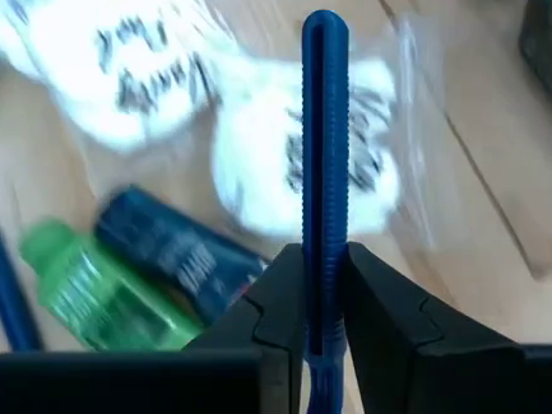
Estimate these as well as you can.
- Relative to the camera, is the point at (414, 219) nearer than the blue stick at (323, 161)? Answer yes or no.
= No.
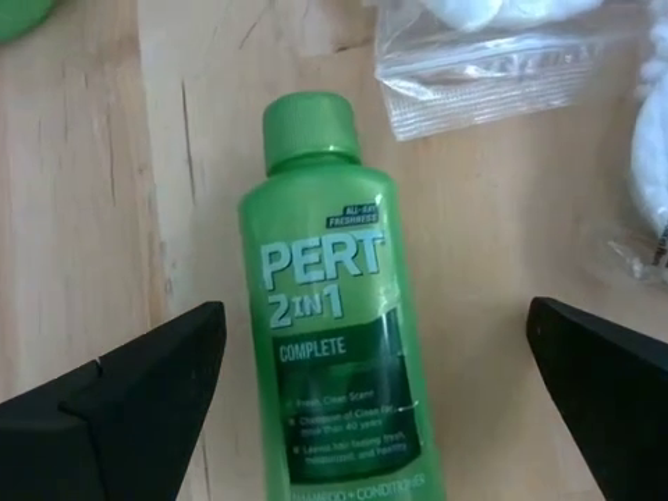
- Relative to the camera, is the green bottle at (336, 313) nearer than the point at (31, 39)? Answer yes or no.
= Yes.
